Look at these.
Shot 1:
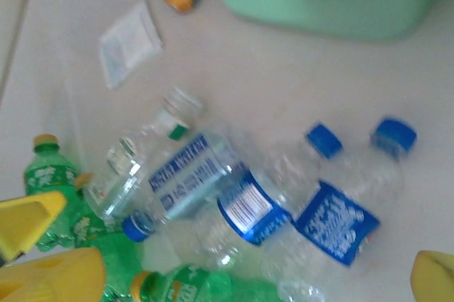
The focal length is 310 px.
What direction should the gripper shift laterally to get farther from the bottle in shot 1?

Left.

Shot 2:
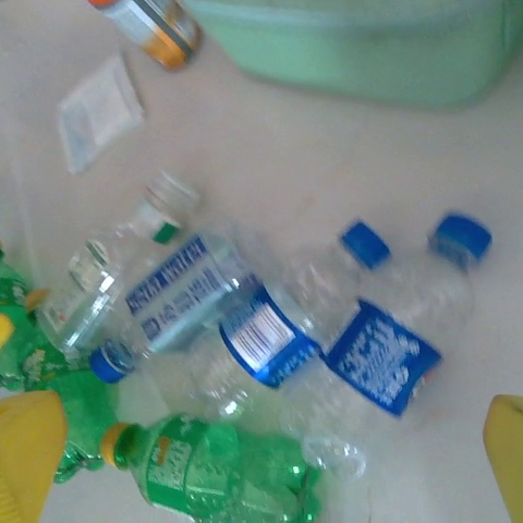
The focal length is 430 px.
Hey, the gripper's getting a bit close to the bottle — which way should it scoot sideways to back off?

Left.

